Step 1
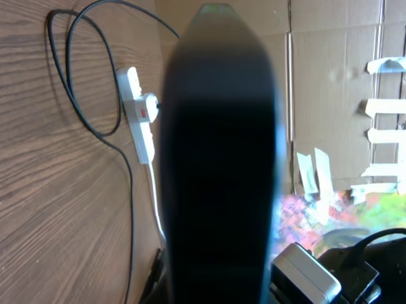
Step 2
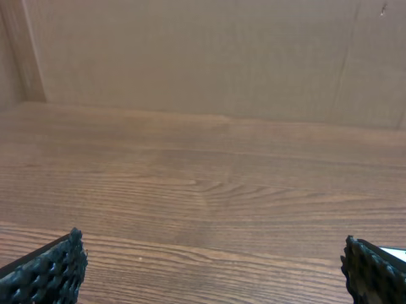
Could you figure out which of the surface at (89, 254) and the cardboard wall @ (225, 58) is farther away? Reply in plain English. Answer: That's the cardboard wall @ (225, 58).
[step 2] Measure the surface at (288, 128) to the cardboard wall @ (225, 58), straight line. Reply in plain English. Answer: I'd say 0.195 metres.
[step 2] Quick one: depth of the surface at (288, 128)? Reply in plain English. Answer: Somewhere near 0.566 metres.
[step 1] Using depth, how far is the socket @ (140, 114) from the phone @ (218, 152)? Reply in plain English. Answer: Around 0.525 metres, point to point.
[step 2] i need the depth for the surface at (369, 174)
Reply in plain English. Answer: Around 0.421 metres.
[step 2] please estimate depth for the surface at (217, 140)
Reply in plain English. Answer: The camera is 0.520 metres from the surface at (217, 140).
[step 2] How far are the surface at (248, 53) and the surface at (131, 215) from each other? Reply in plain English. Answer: Roughly 0.391 metres.
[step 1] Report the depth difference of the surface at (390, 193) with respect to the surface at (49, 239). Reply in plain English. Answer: Just about 0.767 metres.
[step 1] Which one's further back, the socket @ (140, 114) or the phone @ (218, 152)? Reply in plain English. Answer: The socket is the more distant one.
